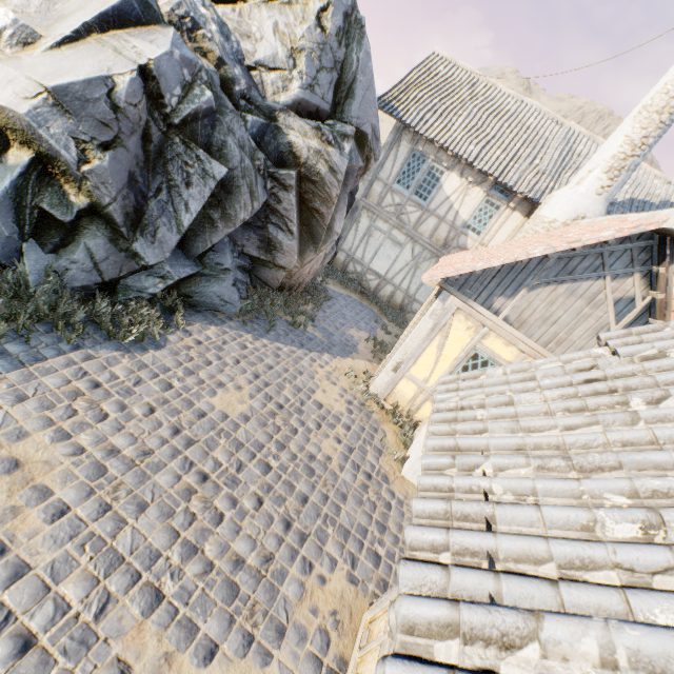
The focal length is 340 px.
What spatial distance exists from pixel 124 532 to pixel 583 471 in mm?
4153

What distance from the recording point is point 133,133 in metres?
5.53

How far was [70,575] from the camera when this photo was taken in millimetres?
3070

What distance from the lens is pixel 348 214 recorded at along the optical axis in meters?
13.3

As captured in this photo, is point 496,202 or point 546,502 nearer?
point 546,502

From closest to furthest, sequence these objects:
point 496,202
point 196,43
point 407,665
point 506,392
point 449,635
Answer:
point 407,665, point 449,635, point 506,392, point 196,43, point 496,202

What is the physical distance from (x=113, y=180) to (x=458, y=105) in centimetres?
1185

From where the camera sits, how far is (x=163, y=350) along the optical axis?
5.84 meters

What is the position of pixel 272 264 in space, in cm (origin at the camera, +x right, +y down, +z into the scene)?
(-172, -192, 897)

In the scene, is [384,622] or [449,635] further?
[384,622]

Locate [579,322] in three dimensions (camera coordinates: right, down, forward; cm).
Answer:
(439, -26, 609)

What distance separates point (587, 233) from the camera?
6086 millimetres

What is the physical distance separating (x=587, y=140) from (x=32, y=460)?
17.2m

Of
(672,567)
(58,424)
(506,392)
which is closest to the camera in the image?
(672,567)

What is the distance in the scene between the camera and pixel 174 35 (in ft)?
19.4

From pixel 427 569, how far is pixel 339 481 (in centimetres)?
440

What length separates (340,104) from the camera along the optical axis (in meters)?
8.52

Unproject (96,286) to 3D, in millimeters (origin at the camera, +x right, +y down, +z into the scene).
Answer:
(-4190, -871, 5867)

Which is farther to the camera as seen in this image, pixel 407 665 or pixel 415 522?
pixel 415 522

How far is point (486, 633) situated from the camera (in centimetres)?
101

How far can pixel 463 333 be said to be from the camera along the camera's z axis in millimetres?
6840

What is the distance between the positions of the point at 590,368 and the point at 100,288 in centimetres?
714

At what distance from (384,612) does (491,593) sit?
326 cm
